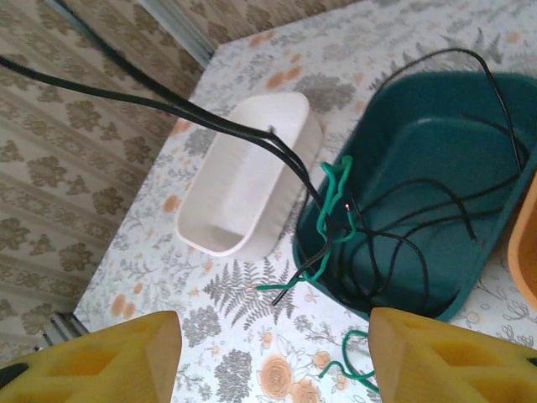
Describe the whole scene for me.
A white tray and a teal tray sit on a flower-patterned surface, with part of an orange object at the right edge. Black cables tangled with a green cord run from the upper left into the teal tray, and another bit of green cord lies near the bottom. Two yellow gripper fingers show at the bottom, and patterned wallpaper is visible on the left.

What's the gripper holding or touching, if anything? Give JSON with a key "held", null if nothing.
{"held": null}

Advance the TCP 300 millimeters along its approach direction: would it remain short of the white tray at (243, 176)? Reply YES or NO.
YES

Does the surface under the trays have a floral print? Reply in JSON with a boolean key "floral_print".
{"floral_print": true}

